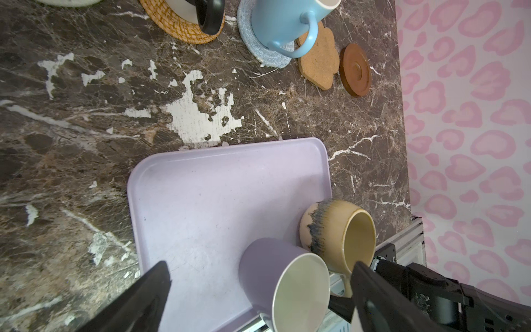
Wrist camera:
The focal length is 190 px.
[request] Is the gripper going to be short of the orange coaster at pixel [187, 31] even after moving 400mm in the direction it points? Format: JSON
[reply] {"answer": false}
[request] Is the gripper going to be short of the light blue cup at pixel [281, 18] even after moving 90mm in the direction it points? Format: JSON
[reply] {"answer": true}
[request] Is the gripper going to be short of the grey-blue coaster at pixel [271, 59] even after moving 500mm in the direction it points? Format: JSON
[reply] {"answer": false}
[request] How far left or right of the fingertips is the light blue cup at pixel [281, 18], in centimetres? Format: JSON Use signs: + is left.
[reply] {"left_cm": -3.2}
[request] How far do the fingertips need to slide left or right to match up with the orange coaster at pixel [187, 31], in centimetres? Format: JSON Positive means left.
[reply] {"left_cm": 8.4}
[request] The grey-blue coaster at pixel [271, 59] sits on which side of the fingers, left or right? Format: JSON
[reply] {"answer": "right"}
